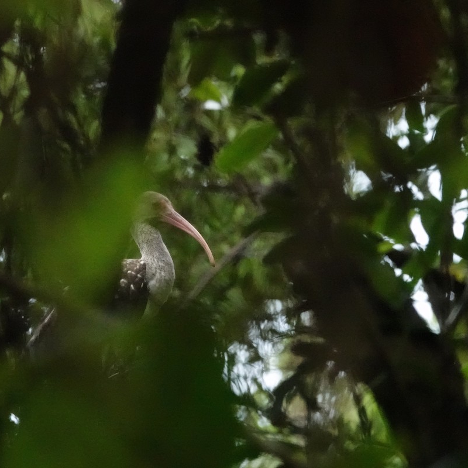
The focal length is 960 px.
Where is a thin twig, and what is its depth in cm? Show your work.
Location: (220, 267)
Edges: (182, 305), (257, 231)
Apparent size = √((257 - 182)² + (305 - 231)²) = 105 px
Actual size ≈ 22.4 cm
Depth = focal length · actual size / apparent size = 960 · 22.4 / 105 = 204.8 cm
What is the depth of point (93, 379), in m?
1.002
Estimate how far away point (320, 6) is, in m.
1.436
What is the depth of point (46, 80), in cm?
147.9
